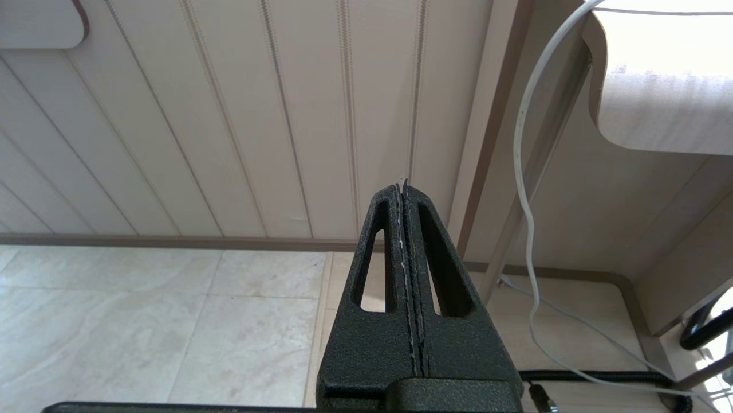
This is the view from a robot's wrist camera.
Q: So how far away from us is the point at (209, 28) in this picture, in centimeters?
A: 59.7cm
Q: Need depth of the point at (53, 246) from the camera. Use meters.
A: 1.029m
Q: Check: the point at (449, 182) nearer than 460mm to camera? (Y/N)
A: N
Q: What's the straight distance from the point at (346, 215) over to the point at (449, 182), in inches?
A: 10.4in
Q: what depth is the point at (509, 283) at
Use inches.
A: 36.8in
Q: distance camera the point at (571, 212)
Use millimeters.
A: 798mm
